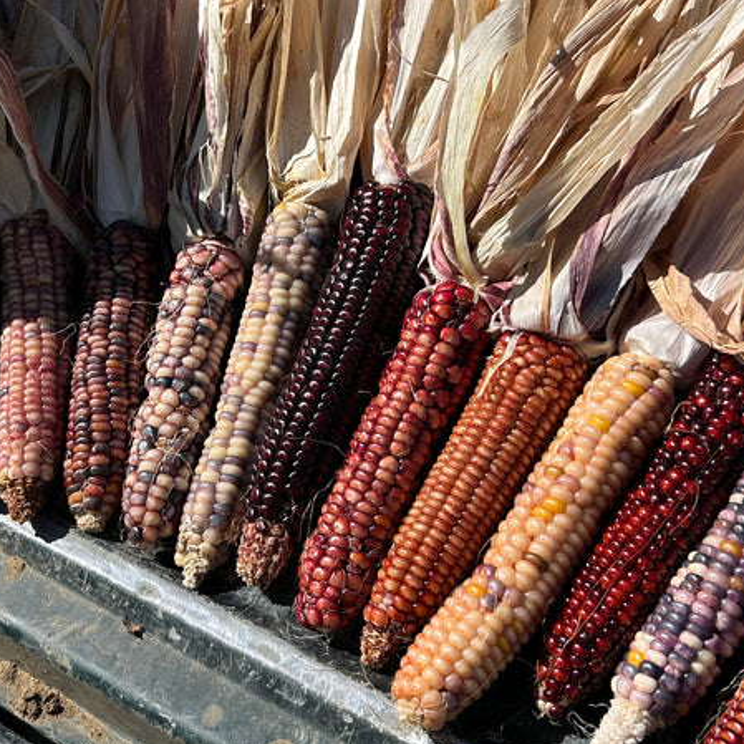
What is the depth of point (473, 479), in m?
0.572
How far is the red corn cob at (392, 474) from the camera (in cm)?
59.2
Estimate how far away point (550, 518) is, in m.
0.548
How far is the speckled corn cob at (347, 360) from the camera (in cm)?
62.2
